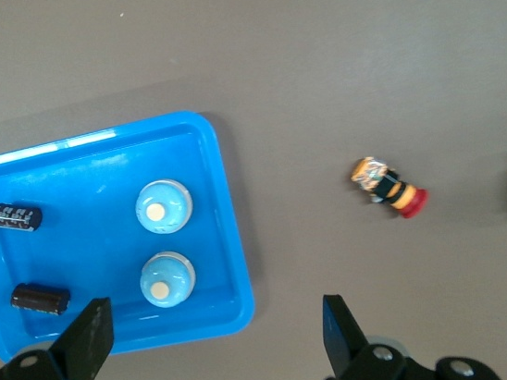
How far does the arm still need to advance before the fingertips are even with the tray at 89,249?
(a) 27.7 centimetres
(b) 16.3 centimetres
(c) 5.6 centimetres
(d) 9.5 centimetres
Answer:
(a)
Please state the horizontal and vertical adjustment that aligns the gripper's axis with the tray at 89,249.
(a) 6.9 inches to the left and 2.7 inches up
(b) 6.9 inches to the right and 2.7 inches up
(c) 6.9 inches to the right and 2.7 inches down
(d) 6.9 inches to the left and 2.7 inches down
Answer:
(d)
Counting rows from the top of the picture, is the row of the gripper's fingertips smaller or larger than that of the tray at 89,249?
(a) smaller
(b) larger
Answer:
(b)
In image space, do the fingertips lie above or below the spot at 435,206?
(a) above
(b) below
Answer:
(b)
